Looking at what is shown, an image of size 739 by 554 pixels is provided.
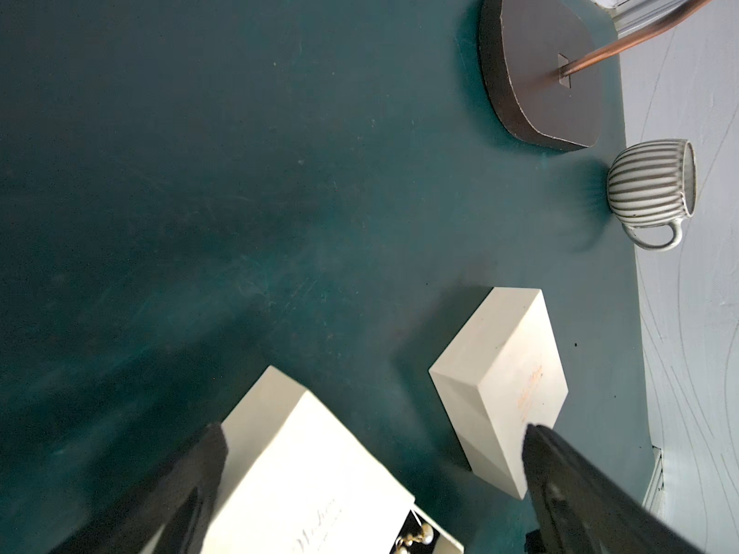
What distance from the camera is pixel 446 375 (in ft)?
0.598

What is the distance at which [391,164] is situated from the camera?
0.174 metres

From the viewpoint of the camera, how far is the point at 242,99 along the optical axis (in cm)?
12.6

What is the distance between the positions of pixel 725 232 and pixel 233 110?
26.53 inches

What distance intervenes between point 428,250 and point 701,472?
76.7cm

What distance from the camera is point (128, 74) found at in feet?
0.341

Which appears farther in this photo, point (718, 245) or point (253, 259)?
point (718, 245)

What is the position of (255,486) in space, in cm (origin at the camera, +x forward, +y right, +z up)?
(9.5, -3.4, -5.9)

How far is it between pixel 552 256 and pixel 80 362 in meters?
0.340

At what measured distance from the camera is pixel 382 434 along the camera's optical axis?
0.171m

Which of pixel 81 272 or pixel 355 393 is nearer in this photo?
pixel 81 272

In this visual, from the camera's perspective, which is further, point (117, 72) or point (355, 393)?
point (355, 393)

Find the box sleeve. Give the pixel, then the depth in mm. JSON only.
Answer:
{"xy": [302, 460], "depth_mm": 104}

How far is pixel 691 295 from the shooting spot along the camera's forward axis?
0.499 meters

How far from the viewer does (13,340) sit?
3.54 inches

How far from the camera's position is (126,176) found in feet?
0.342

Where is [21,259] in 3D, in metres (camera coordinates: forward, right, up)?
(0.090, -0.099, 0.005)

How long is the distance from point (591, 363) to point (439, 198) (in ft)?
1.025
